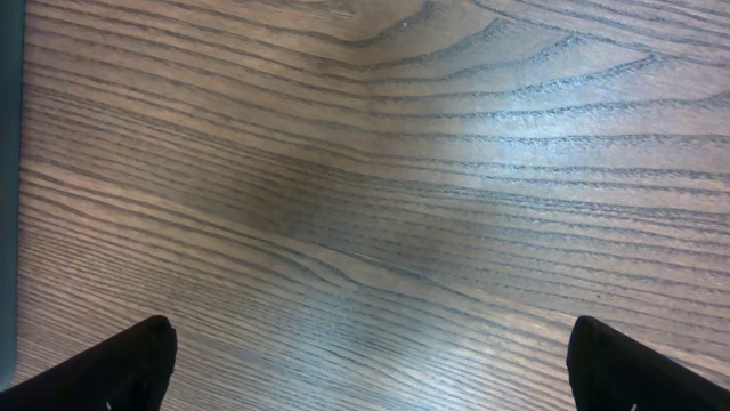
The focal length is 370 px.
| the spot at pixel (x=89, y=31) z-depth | 0.18 m. |
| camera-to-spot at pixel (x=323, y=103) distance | 0.18 m. |
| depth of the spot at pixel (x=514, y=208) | 0.17 m. |
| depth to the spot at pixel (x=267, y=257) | 0.19 m. |
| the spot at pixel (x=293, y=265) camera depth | 0.19 m. |
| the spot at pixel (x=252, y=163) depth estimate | 0.19 m. |
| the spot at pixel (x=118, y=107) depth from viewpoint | 0.19 m. |
